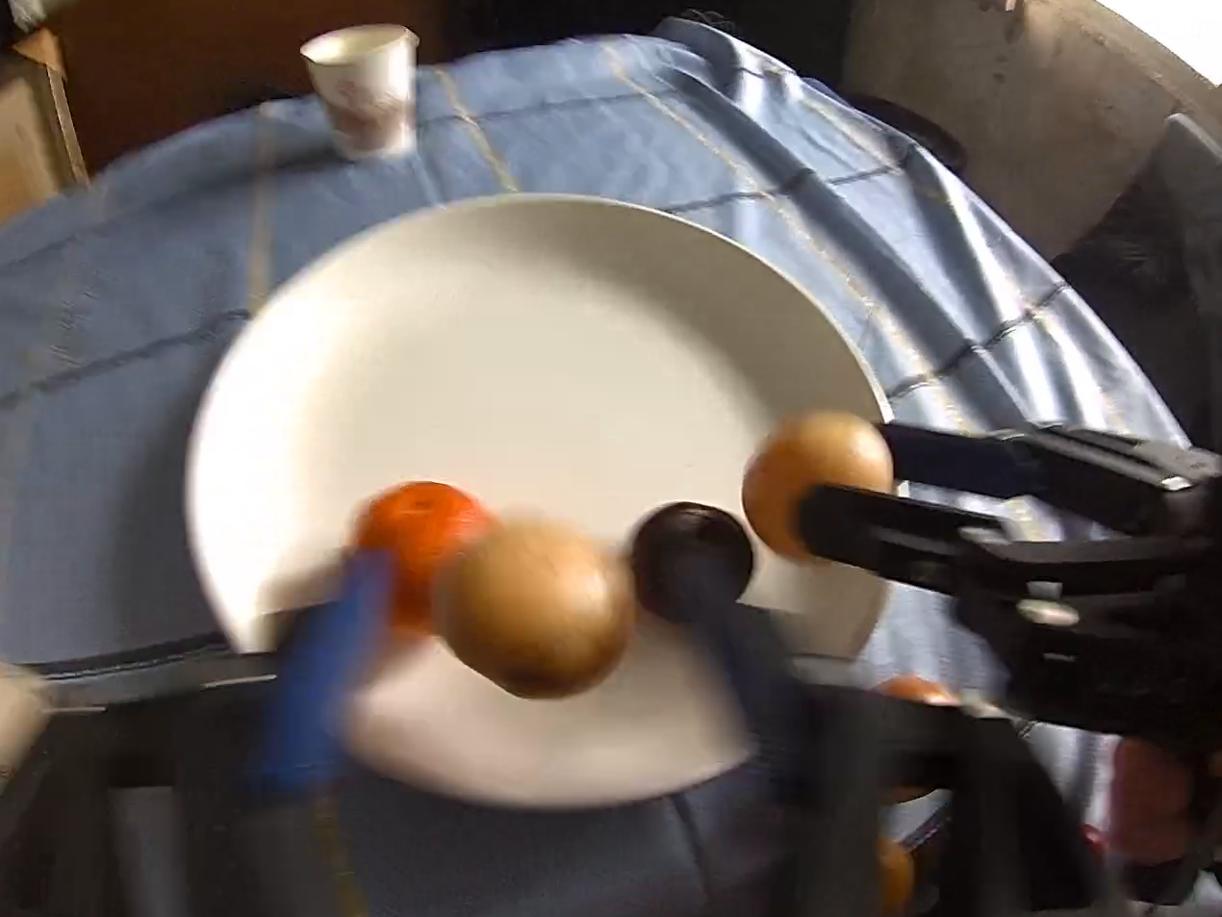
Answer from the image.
- A card covers exactly one half of the image, left or right. Which half must it be if the paper cup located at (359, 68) is hidden? Return JSON.
- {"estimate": "left"}
- Plotting raw top-origin pixel (x, y) centers on a standard y-up chart, which point sits nearer the chart's top, the tan round fruit located at (536, 607) or the paper cup? Return JSON.
- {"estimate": "the tan round fruit"}
